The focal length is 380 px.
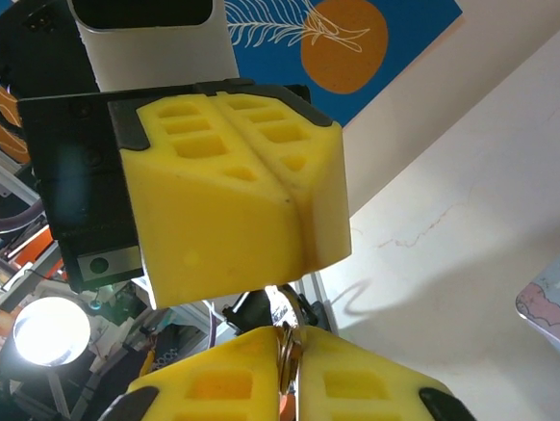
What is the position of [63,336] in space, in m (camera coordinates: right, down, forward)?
(-0.407, 0.238, 0.709)

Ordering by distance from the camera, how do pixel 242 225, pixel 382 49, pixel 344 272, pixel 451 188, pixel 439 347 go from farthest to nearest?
pixel 382 49
pixel 344 272
pixel 451 188
pixel 439 347
pixel 242 225

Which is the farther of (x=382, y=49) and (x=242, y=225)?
(x=382, y=49)

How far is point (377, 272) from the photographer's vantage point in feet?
1.825

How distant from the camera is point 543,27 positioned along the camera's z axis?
68.2 cm

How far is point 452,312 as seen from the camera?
40.5 cm

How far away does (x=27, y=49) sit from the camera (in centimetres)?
17.1

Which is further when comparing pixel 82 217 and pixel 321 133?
pixel 82 217

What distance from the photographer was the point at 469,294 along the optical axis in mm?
406

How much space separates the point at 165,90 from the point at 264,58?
1.988 ft

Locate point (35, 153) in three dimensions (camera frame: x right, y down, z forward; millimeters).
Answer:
(-72, -17, 110)

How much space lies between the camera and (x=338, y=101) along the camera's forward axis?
0.710m

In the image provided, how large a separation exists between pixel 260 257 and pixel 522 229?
0.437 m

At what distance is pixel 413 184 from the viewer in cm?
65.2

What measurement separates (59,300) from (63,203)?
0.699 meters

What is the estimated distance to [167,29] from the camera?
11.9 cm

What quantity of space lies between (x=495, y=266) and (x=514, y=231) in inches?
1.91
